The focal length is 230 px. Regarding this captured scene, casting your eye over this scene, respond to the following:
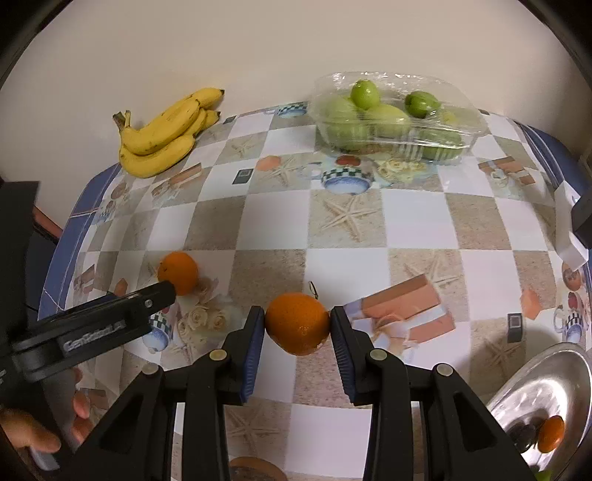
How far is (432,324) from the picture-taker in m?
0.140

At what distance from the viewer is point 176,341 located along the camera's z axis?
0.180 m

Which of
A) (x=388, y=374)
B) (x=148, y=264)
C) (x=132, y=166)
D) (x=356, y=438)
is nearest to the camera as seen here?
(x=388, y=374)

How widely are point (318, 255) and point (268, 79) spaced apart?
0.292 metres

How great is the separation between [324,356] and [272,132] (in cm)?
27.8

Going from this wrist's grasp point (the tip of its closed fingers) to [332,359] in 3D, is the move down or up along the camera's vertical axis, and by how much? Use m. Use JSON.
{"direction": "down", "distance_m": 0.038}

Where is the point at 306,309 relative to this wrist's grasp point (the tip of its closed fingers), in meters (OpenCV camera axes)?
(0.004, -0.009, -0.018)

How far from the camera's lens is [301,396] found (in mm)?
140

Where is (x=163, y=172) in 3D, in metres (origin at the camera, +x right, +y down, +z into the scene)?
(-0.217, -0.136, 0.312)

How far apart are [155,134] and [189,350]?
1.017ft

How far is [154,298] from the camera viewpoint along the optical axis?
0.131m

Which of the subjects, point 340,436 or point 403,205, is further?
point 403,205

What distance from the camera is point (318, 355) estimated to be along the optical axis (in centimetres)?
15.1

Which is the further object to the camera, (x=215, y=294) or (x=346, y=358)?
(x=215, y=294)

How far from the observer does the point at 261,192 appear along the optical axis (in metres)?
0.228

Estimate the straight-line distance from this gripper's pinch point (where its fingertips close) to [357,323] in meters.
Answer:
0.053

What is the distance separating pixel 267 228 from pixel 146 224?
185 mm

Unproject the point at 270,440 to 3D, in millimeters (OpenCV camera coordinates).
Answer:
(-18, 140, 129)

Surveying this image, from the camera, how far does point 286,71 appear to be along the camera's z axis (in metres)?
0.259

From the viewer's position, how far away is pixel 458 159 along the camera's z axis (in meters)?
0.193

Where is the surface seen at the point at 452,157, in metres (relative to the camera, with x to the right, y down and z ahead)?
(0.169, -0.104, 0.184)

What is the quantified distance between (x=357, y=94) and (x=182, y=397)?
319mm

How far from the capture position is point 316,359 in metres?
0.151

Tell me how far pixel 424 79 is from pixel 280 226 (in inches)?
11.05

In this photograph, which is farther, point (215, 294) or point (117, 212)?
point (117, 212)

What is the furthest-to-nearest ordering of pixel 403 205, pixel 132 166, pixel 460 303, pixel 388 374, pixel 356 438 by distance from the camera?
pixel 132 166
pixel 403 205
pixel 460 303
pixel 356 438
pixel 388 374

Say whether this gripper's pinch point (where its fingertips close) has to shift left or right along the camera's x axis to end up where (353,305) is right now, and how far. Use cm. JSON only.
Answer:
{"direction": "right", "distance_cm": 4.2}
